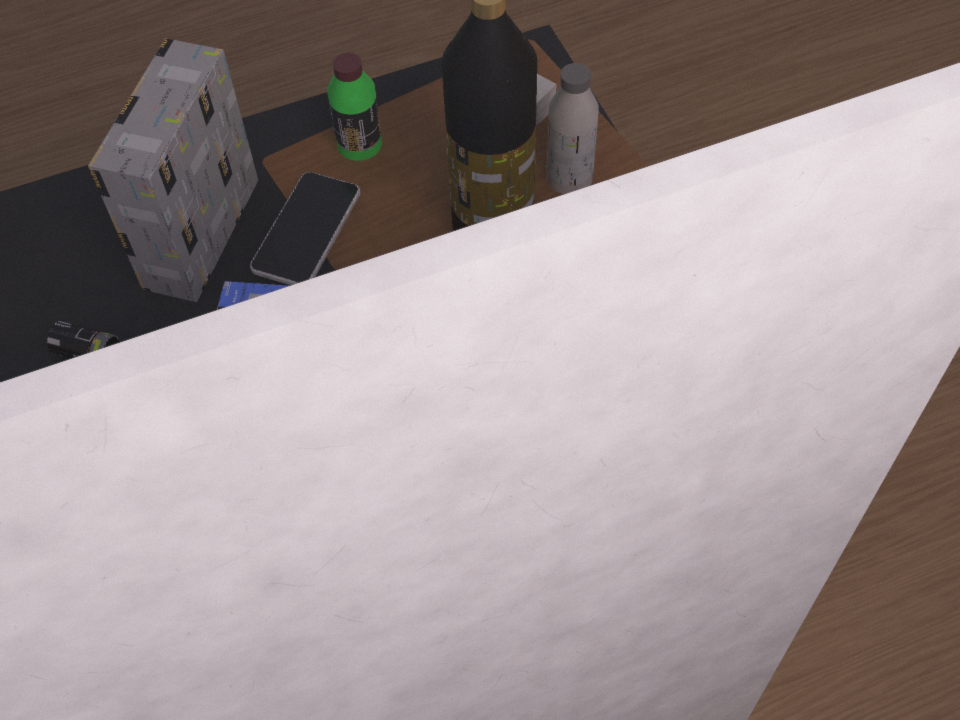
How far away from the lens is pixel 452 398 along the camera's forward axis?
2.186 feet

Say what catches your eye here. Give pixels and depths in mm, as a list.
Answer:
- phone [305,229]: 1297 mm
- box [177,169]: 1147 mm

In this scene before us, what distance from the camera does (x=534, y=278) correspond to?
1.978 feet

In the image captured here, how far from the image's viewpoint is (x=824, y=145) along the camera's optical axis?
1.997 ft

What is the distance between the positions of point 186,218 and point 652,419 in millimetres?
594

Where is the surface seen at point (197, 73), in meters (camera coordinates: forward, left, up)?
(1.167, 0.272, 0.275)

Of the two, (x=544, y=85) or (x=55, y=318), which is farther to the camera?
(x=544, y=85)

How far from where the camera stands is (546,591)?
0.969 metres

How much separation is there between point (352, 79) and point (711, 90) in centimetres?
151.1

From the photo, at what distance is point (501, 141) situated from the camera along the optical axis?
3.738 feet

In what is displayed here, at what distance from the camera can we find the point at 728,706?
5.191 feet

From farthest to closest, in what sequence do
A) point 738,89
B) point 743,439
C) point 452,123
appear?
point 738,89 > point 452,123 > point 743,439

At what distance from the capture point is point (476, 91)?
108.7 cm

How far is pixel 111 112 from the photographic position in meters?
2.618

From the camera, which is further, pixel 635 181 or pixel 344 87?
pixel 344 87

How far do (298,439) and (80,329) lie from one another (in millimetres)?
649

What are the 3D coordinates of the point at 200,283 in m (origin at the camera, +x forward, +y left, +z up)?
(1.258, 0.290, 0.079)

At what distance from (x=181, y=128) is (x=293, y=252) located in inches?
7.73
